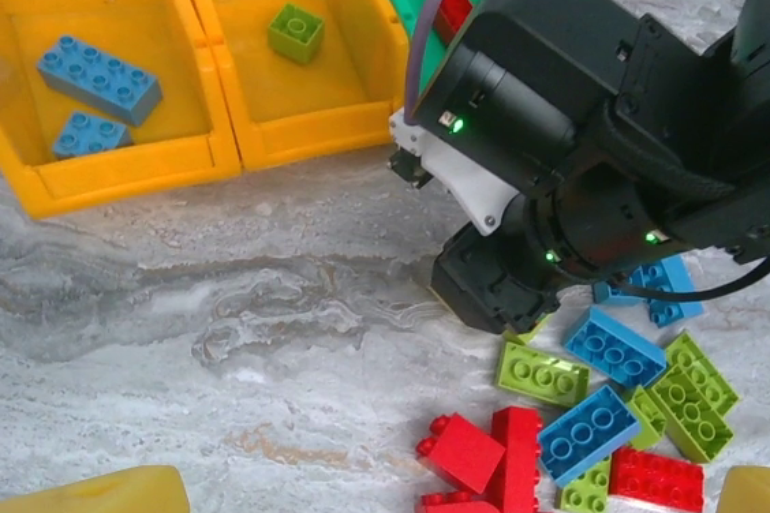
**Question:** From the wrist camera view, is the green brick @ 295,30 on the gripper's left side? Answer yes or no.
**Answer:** yes

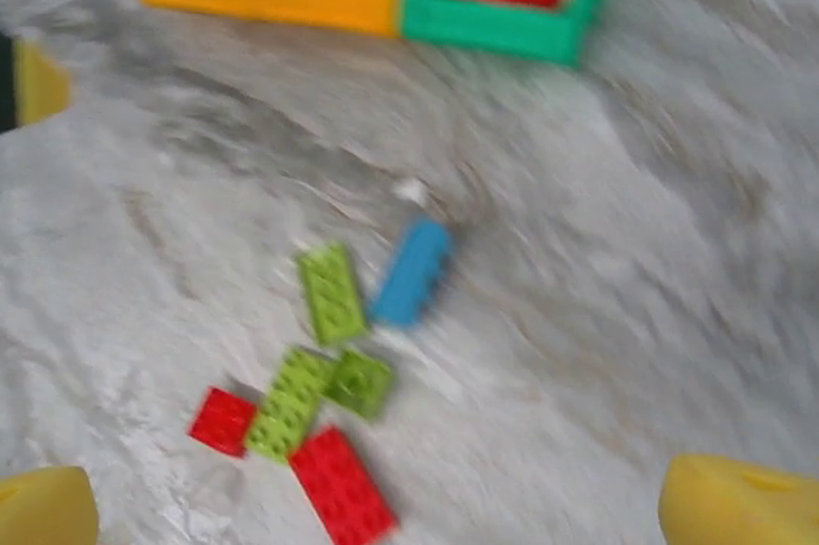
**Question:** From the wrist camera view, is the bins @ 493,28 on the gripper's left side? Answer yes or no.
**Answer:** no

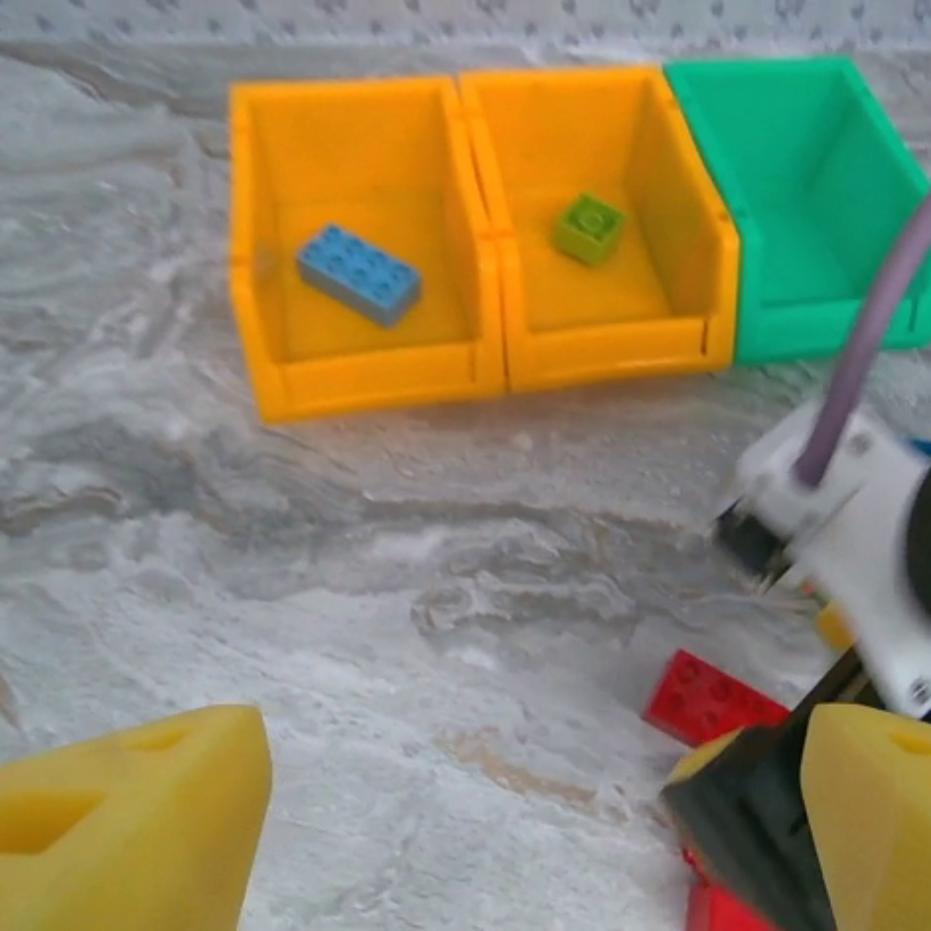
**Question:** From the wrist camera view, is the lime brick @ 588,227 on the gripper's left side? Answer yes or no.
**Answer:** no

